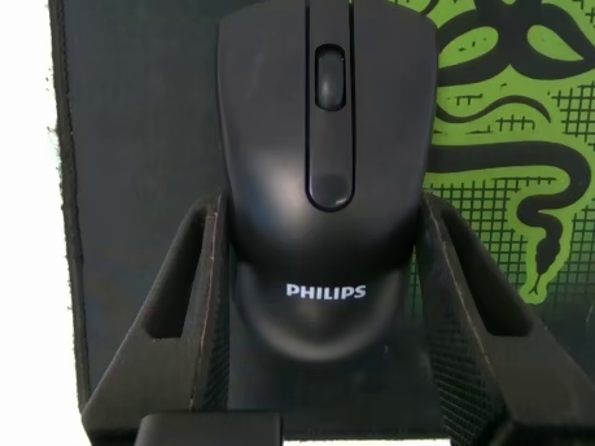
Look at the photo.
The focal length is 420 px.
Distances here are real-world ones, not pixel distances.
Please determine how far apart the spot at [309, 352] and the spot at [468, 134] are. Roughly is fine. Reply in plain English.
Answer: roughly 85 millimetres
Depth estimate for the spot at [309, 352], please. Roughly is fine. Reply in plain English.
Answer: It's roughly 118 millimetres from the lens.
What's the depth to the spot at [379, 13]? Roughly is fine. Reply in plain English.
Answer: Looks like 105 millimetres.
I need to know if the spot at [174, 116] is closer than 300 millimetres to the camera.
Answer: Yes.
